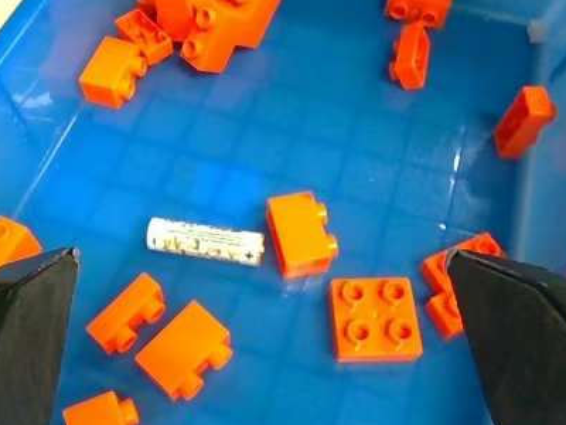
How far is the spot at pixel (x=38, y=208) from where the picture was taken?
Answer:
229 millimeters.
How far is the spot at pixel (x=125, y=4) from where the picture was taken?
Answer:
276 millimeters.
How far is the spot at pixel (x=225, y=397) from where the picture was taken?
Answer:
195 millimeters.
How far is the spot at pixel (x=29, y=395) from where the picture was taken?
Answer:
72 millimeters.
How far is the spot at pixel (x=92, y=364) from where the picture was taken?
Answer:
196 millimeters.
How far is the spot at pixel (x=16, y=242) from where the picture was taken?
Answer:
202 millimeters.
